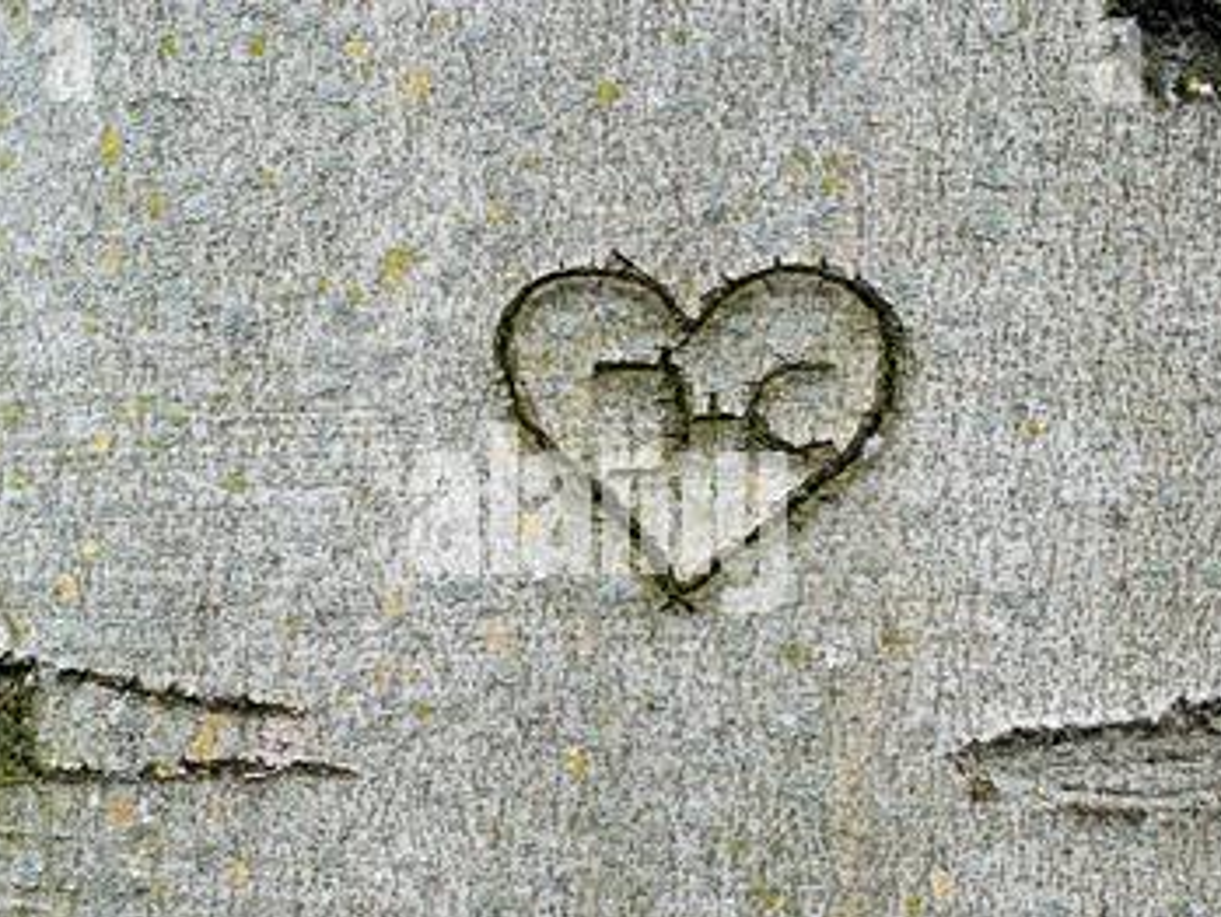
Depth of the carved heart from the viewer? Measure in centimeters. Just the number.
113.6
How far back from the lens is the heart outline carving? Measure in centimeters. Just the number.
113.3
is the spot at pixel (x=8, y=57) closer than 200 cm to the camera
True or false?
True
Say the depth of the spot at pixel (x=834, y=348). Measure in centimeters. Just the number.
112.8
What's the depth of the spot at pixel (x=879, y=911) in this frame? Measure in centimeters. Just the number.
111.2
